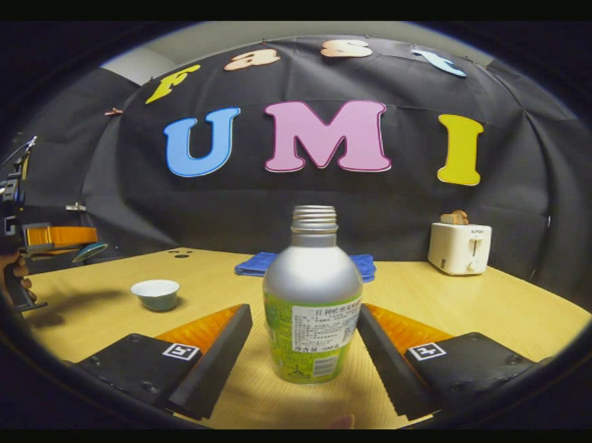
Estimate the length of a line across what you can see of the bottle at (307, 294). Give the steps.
Physical size ≈ 5.8 cm
Endpoints: (264, 294), (361, 294)
Size in pixels = 361 - 264 = 97 px
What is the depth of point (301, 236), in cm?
11.9
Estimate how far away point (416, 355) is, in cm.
6.5
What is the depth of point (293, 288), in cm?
10.7
